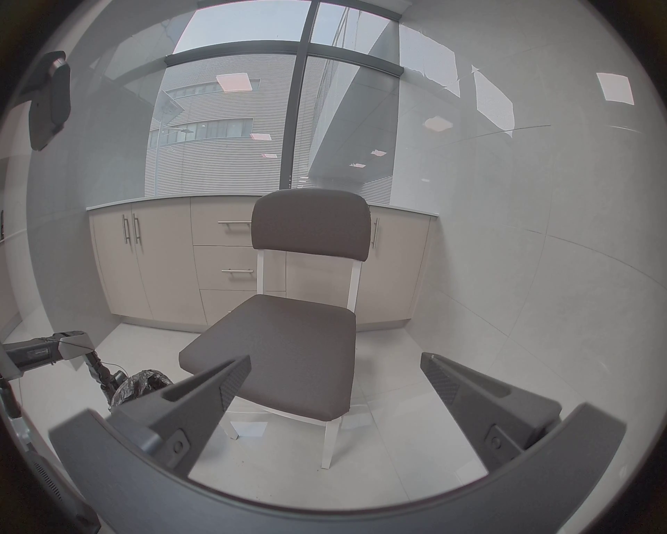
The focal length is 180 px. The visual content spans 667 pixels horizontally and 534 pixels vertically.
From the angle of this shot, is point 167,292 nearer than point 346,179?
Yes

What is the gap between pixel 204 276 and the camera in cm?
76.0

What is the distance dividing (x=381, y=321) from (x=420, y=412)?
554 millimetres

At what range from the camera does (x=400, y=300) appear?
1029mm

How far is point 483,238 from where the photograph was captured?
2.041 feet

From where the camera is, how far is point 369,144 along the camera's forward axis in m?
1.20

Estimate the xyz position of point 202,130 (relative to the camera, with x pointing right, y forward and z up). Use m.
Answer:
(-0.906, 0.878, 0.947)

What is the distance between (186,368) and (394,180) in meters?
1.57

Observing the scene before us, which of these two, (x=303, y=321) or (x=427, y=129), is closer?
(x=303, y=321)

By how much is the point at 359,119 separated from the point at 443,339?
1560 millimetres

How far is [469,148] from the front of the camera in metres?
0.62

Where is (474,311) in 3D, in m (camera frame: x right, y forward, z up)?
(0.630, 0.659, -0.197)

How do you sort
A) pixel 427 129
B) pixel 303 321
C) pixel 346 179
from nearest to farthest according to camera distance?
pixel 303 321 < pixel 427 129 < pixel 346 179

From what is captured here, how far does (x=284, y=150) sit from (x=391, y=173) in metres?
0.85

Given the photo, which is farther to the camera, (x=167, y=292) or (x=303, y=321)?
(x=167, y=292)

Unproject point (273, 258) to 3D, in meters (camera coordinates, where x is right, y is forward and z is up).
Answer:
(-0.272, 0.804, 0.039)

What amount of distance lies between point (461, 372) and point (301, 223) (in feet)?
1.77

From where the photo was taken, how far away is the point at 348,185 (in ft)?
4.17

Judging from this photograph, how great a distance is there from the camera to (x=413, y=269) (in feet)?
3.20

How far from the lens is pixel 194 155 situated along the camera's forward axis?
0.93m

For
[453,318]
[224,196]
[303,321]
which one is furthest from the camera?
[453,318]

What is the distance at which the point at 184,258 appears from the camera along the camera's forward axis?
0.71 m

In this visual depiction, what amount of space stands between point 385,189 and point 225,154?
1.22 meters
